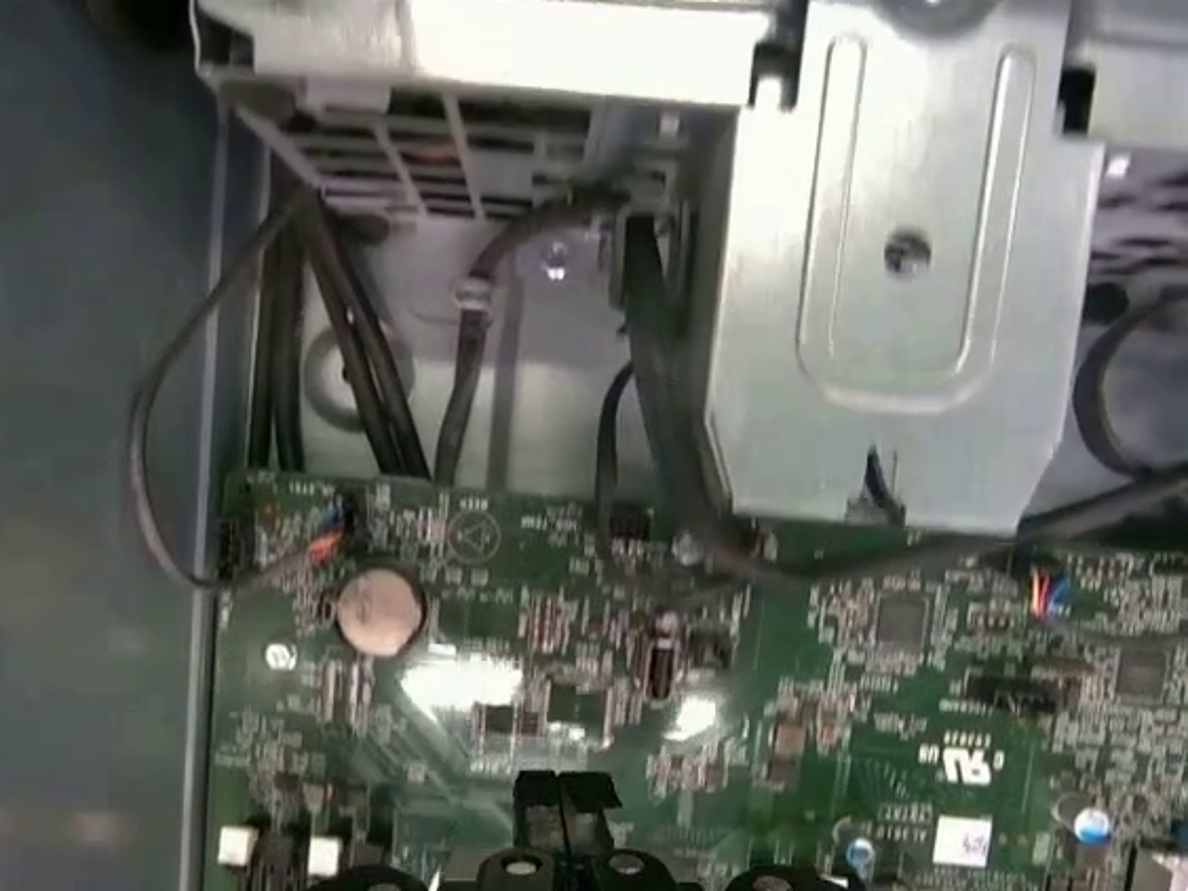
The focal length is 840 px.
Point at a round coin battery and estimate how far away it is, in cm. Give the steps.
Position in the image: (378, 611)
Opposite edges: (347, 643), (411, 579)
Apparent size = √((411 − 347)² + (643 − 579)²) = 91 px
Actual size ≈ 2.2 cm
Distance from the camera = focal length × actual size ÷ apparent size = 840 × 2.2 ÷ 91 = 20.3 cm
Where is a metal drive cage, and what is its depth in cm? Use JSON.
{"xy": [895, 241], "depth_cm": 11.0}
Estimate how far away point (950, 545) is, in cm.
19.1
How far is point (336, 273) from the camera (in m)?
0.200
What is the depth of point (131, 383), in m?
0.154
